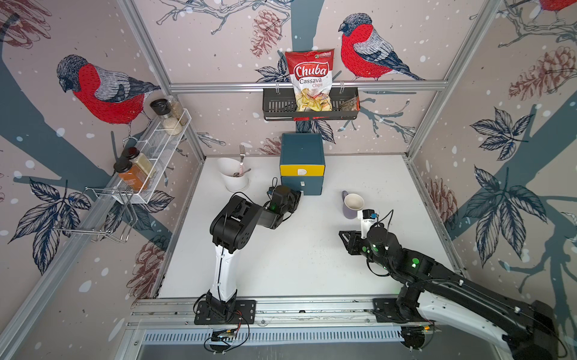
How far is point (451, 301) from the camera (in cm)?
50.8
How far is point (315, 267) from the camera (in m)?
0.850
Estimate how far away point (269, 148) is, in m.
1.247
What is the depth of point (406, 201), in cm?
103.9
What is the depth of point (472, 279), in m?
0.851
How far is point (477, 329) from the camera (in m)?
0.514
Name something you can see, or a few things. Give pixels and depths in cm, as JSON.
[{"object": "metal fork", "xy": [242, 150], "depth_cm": 104.6}, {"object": "white utensil cup", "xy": [239, 182], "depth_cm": 102.6}]
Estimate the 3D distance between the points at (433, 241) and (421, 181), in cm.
36.5
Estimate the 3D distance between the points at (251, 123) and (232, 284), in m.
0.763
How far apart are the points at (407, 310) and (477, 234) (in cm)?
44.0
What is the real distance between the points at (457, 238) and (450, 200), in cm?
16.1
